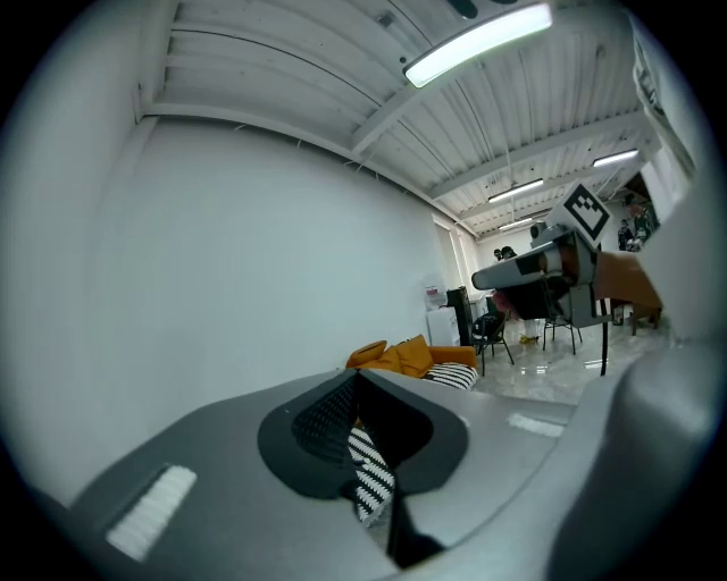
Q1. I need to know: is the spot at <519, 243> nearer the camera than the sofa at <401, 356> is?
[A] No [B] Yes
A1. A

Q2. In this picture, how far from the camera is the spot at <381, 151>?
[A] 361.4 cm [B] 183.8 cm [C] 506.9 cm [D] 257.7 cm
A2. B

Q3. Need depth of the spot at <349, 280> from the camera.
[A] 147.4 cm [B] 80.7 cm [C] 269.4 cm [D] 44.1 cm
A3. A

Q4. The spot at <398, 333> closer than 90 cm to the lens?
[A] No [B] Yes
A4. A

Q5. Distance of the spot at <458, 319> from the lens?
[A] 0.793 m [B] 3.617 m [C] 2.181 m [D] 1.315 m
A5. C

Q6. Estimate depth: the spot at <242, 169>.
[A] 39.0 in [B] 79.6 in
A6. A

